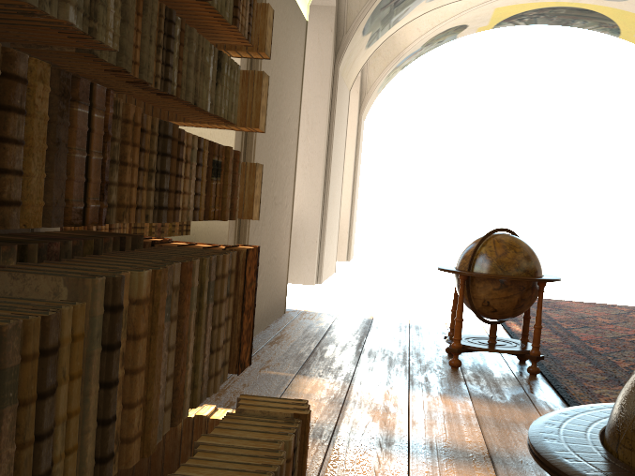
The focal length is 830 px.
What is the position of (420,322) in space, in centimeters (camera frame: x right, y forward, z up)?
(145, 1159, -119)

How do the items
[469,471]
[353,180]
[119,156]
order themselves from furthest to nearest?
[353,180] → [469,471] → [119,156]

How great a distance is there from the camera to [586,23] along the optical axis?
946 inches

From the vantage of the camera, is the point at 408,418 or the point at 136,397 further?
the point at 408,418

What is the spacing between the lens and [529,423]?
6142mm

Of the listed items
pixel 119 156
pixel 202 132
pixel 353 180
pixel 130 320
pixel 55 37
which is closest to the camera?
pixel 55 37

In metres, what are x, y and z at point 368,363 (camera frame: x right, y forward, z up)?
(0.50, 8.18, -1.24)

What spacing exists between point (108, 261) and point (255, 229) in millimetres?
6089

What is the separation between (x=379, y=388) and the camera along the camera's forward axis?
7040 millimetres

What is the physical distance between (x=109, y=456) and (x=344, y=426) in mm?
3618

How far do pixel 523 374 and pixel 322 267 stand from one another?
833 centimetres

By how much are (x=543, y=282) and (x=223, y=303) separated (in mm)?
5307

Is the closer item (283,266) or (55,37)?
(55,37)

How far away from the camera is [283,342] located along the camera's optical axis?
29.7 ft

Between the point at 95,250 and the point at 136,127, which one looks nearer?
the point at 136,127

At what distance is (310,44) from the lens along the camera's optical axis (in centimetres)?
1570

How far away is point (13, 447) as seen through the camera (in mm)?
1715

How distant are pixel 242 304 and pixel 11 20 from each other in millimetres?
2176

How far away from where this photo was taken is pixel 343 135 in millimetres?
18570

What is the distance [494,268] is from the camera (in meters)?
8.12

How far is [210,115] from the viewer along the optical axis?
3.41 m

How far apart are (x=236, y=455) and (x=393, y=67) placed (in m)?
21.6

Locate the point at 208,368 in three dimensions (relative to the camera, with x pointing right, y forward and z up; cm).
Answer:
(-44, 336, -53)
